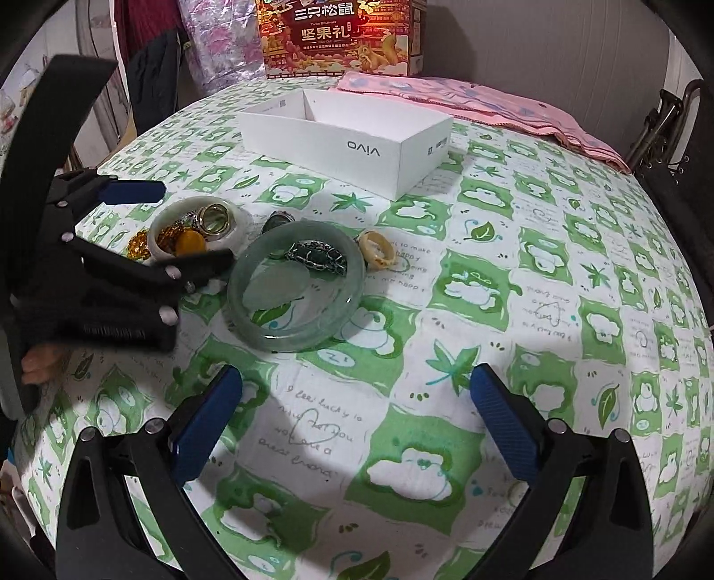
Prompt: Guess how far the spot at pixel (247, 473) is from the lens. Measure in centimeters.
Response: The camera is 8.6cm from the spot at pixel (247, 473).

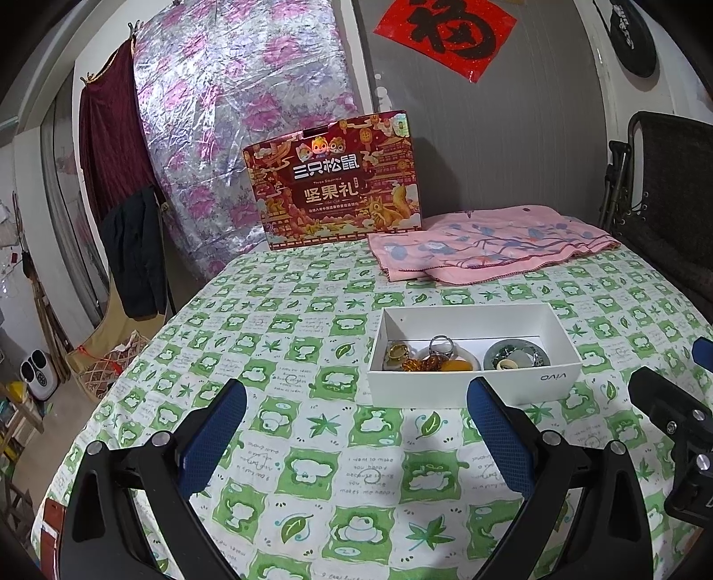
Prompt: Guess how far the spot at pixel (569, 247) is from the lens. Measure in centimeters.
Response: The camera is 38.9cm from the spot at pixel (569, 247).

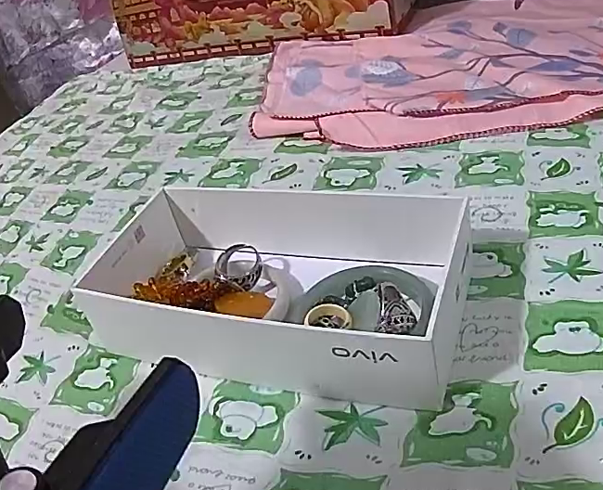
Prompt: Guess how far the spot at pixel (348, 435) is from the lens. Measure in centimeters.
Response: The camera is 22.9cm from the spot at pixel (348, 435).

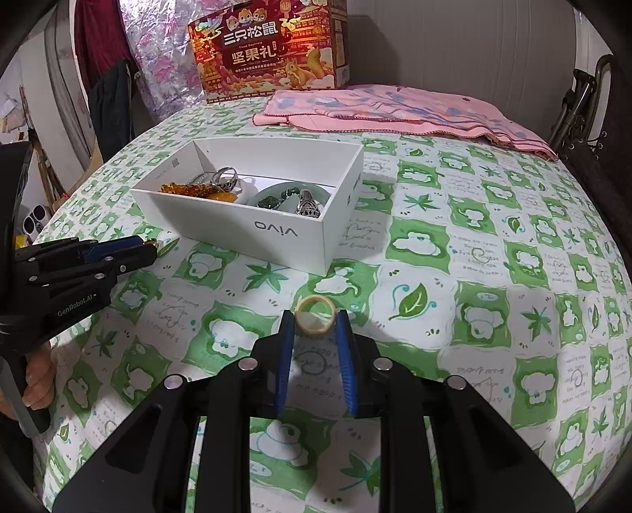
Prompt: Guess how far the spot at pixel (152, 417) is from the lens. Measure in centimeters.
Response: The camera is 4.8cm from the spot at pixel (152, 417).

